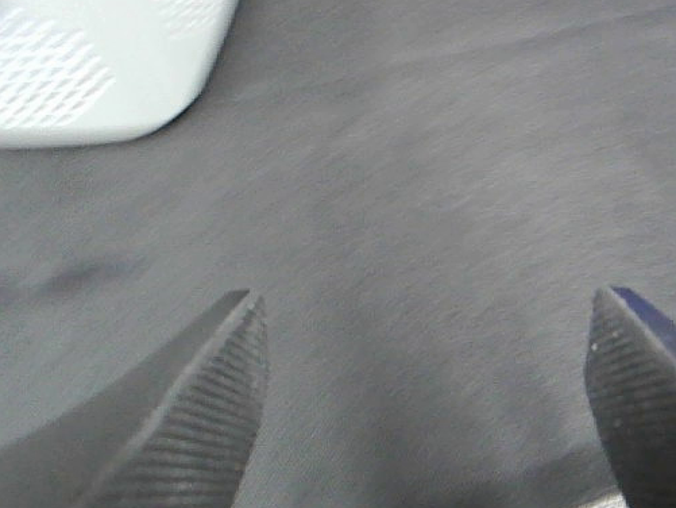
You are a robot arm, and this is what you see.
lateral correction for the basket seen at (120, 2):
5.8 inches left
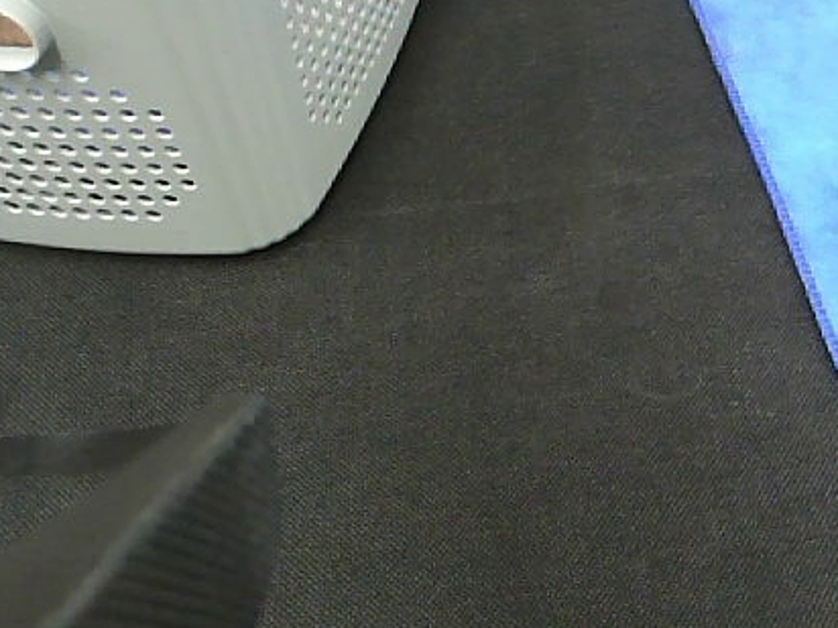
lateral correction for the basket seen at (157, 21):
5.2 inches left
